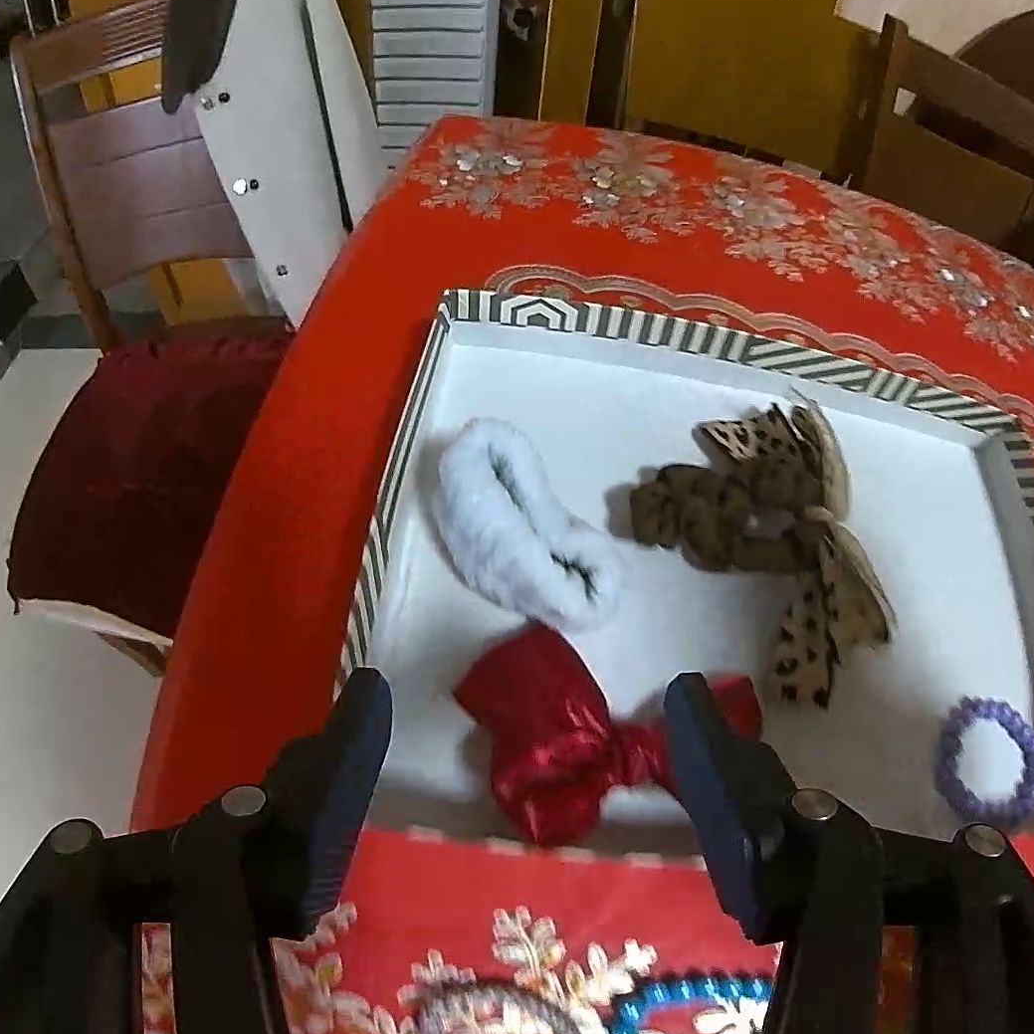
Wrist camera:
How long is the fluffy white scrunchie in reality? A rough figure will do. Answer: About 77 mm.
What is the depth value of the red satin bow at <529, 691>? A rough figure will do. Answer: About 200 mm.
